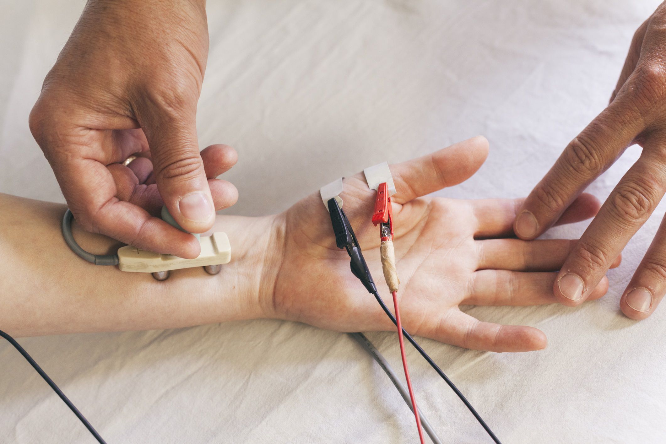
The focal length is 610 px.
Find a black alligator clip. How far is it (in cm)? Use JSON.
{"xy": [349, 245], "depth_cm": 30.6}
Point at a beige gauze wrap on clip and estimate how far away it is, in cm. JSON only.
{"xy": [389, 265], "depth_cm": 29.1}
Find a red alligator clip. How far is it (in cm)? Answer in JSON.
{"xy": [383, 212], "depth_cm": 31.2}
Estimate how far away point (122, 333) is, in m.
0.34
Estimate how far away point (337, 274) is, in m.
0.34
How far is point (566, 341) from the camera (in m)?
0.31
